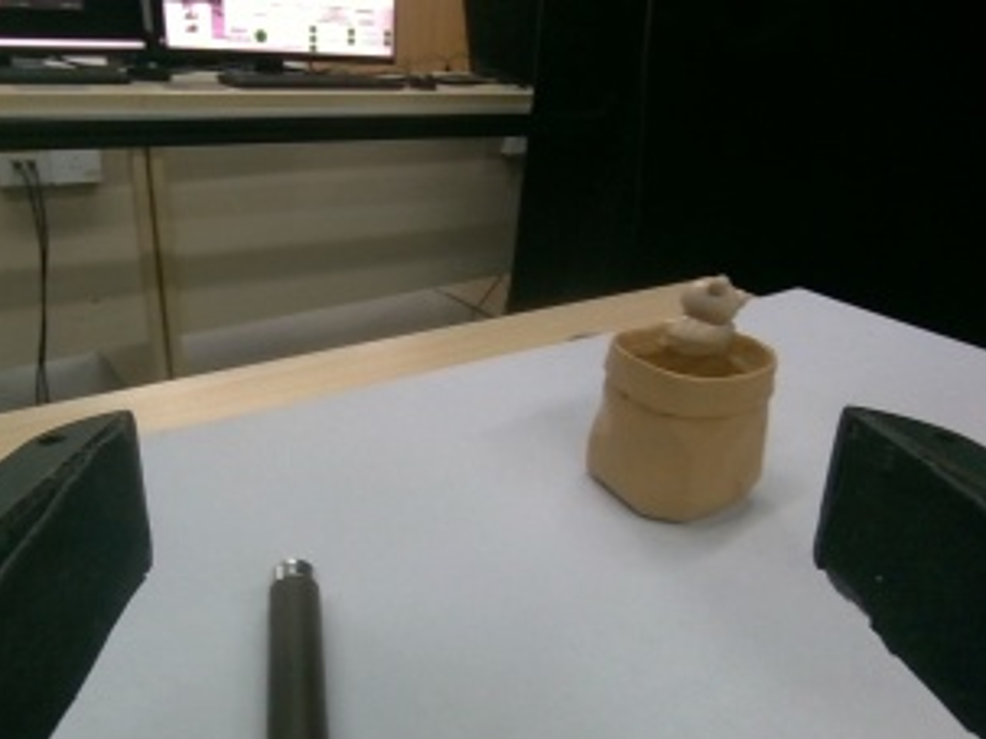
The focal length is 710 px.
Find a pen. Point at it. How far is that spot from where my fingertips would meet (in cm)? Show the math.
Where the fingertips would meet: pixel (470, 438), depth ≈ 11.4 cm
Pen: pixel (297, 717), depth ≈ 21.1 cm
Forward = object depth - fingertip depth = 21.1 - 11.4 = 9.7 cm
Right of the fingertips ≈ -4.3 cm
Down from the fingertips ≈ 9.0 cm
Straight-line distance = √(forward² + right² + down²) = √(9.7² + (-4.3)² + 9.0²) = 13.9 cm
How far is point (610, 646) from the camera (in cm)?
26.6
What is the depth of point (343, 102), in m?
1.435
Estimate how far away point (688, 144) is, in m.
1.309
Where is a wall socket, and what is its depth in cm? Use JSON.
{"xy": [66, 167], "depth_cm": 123.5}
